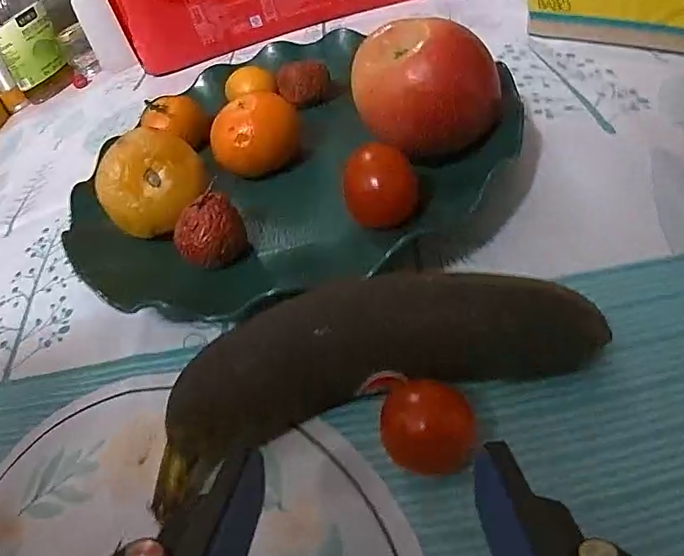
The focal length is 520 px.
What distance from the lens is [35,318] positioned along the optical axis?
240 mm

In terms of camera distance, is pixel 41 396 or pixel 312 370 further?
pixel 41 396

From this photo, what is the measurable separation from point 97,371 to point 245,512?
13.3 cm

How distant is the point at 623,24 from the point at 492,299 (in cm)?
27.4

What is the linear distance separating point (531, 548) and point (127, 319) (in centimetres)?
19.7

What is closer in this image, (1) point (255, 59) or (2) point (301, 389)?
(2) point (301, 389)

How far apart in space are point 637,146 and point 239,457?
0.751ft

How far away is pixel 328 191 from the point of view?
23.4 centimetres

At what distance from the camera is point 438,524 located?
13.1cm

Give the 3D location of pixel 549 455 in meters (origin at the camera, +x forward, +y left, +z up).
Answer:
(0.136, -0.061, -0.051)

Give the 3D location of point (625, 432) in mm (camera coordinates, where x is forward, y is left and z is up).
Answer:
(134, -85, -46)

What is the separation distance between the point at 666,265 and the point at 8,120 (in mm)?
693

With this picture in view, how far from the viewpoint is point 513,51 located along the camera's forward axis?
1.028 ft

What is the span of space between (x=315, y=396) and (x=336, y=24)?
14.57 inches

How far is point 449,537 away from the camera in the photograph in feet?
0.419

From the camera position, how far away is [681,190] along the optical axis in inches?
7.64

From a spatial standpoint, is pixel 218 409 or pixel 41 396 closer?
pixel 218 409

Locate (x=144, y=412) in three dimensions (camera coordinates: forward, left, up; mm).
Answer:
(182, 76, -50)

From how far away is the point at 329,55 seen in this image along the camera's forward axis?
1.063 ft

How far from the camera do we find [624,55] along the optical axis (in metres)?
0.287

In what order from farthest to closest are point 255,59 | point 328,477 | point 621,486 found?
point 255,59, point 328,477, point 621,486

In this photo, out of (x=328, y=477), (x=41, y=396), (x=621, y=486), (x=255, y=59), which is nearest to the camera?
(x=621, y=486)

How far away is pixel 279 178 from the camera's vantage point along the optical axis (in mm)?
251
